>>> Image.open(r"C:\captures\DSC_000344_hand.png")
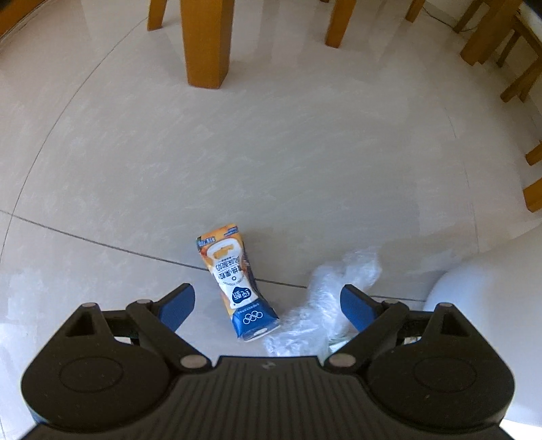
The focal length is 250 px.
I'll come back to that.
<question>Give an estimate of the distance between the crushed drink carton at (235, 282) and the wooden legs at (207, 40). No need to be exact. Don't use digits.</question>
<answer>thirty-one centimetres</answer>
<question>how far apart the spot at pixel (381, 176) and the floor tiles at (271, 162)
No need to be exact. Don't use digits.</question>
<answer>nineteen centimetres</answer>
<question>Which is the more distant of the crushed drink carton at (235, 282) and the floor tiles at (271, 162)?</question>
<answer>the floor tiles</answer>
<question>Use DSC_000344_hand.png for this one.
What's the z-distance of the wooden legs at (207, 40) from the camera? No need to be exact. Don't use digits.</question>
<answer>twenty-seven centimetres</answer>
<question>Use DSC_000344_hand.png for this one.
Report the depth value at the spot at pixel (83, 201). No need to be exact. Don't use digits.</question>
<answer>thirty centimetres</answer>
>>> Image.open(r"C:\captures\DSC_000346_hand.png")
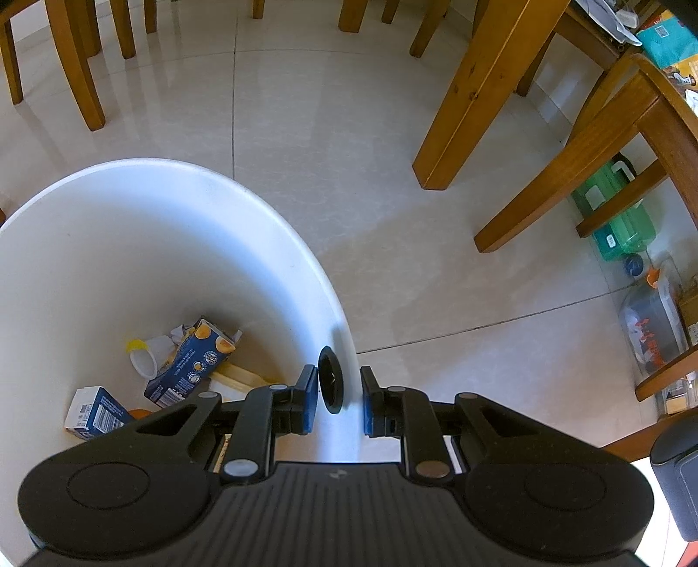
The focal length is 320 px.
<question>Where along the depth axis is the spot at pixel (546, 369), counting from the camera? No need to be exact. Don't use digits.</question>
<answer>forty-six centimetres</answer>
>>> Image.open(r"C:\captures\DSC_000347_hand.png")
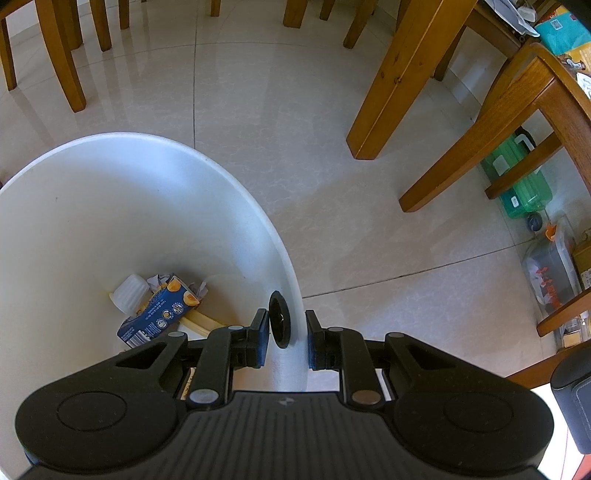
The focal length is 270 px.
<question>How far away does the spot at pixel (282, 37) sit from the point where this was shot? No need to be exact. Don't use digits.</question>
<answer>seventy-two centimetres</answer>
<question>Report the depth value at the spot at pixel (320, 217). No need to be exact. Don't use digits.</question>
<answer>forty-six centimetres</answer>
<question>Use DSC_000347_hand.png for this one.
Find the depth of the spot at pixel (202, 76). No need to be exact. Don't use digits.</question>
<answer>fifty-five centimetres</answer>
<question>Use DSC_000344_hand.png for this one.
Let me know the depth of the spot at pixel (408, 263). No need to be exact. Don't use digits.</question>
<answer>thirty-four centimetres</answer>
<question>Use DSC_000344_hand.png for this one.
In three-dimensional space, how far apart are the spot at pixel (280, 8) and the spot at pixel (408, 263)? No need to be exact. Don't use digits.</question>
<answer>seventy-seven centimetres</answer>
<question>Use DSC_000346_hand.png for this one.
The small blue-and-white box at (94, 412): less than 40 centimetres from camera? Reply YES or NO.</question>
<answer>YES</answer>
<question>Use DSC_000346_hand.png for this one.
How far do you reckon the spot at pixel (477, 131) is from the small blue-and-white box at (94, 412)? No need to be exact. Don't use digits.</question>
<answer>fifty-six centimetres</answer>
